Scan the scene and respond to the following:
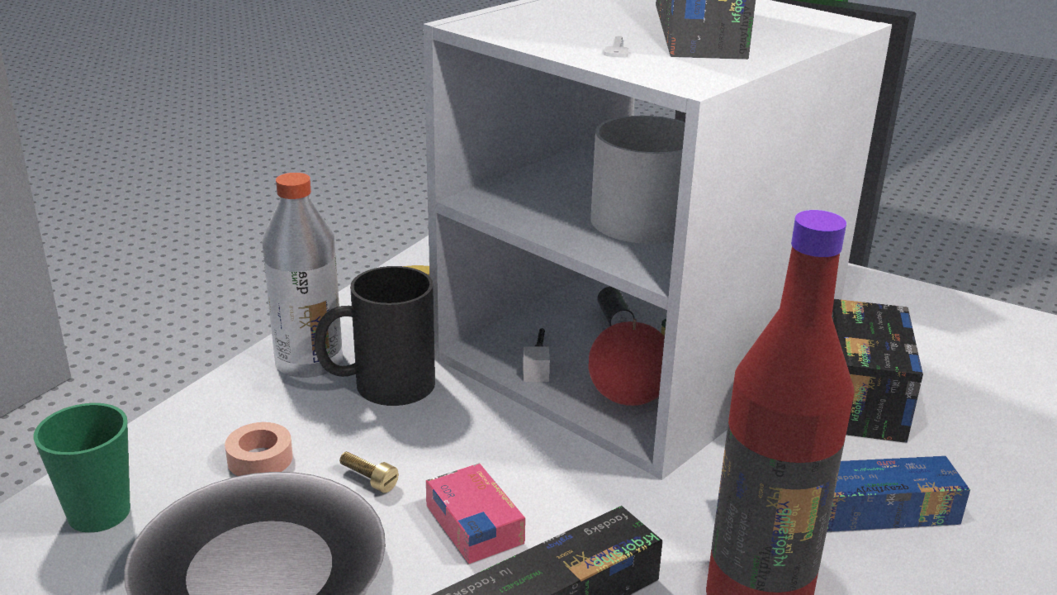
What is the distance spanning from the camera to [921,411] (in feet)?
3.306

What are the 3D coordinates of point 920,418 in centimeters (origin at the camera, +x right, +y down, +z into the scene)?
(35.9, 11.1, 99.7)

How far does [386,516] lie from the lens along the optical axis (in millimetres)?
862

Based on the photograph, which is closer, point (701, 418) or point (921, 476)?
point (921, 476)

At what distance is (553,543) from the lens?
2.562 ft

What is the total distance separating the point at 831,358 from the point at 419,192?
277.8 cm

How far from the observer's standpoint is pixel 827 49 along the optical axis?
2.863ft

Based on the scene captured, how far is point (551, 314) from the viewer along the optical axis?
1129 millimetres

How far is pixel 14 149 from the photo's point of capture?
7.052 feet

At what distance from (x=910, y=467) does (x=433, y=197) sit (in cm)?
46.7

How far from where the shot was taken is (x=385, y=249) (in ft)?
9.940

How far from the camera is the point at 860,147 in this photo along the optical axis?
984mm

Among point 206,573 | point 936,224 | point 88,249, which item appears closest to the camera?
point 206,573

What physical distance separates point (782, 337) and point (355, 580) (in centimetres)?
34.8

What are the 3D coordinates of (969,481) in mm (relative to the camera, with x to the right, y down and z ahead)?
(371, 155, 918)

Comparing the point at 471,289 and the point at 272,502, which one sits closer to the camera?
the point at 272,502

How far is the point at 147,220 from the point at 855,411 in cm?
262.7
